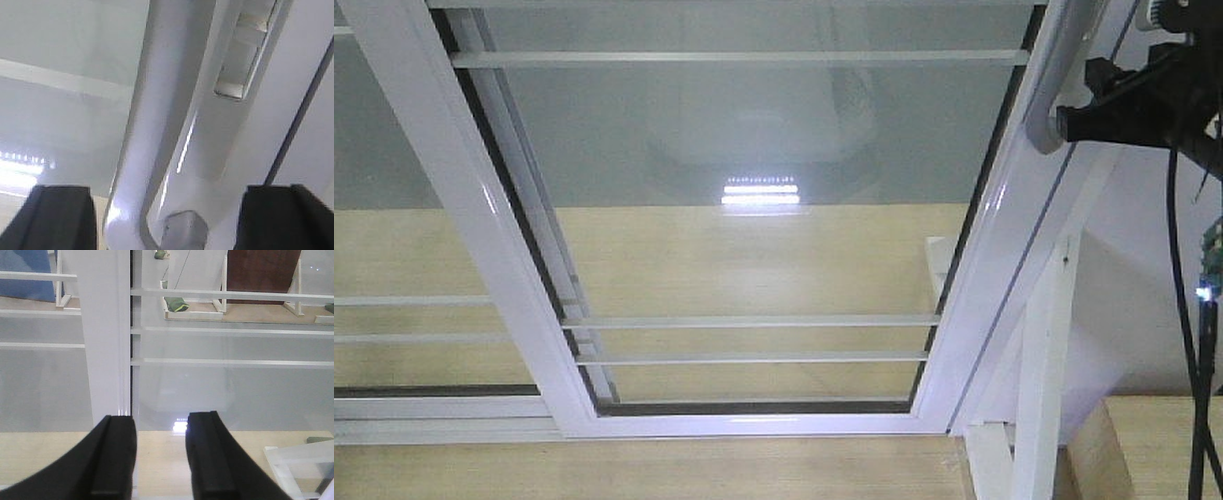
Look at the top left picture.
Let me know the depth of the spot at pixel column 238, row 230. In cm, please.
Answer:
Approximately 11.1 centimetres.
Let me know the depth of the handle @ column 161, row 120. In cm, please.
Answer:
Approximately 23.2 centimetres.
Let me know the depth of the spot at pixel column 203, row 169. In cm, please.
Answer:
Approximately 31.1 centimetres.
